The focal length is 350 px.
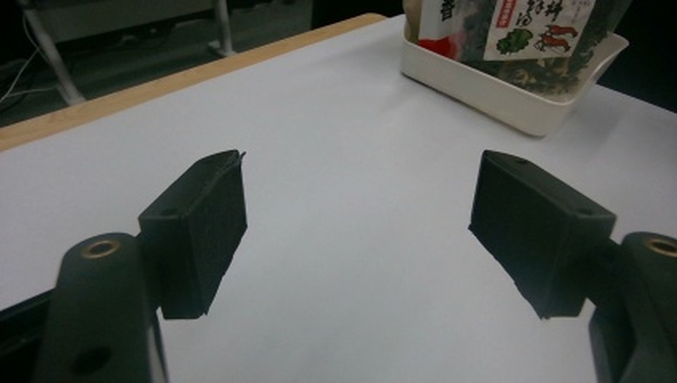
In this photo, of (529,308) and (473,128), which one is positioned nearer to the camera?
(529,308)

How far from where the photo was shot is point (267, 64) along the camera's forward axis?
477 mm

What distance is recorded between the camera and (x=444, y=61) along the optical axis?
42.4cm

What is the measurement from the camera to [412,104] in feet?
1.43

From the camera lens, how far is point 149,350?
0.161ft

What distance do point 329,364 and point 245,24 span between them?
2.39 m

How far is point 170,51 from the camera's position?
188.0 centimetres

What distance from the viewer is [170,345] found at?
0.690 ft

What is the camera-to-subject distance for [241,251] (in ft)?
0.86

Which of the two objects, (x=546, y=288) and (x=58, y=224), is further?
(x=58, y=224)

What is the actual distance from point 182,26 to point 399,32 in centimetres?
198.9

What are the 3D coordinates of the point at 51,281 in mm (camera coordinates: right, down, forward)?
(-194, 61, 232)

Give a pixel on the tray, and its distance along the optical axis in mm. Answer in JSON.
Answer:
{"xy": [511, 99], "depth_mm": 391}

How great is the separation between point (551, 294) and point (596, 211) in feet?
0.07

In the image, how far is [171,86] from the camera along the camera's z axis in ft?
1.42

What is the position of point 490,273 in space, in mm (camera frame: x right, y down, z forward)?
(119, 64, 270)

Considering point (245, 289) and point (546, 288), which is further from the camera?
point (245, 289)

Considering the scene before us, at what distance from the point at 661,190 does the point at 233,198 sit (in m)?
0.45
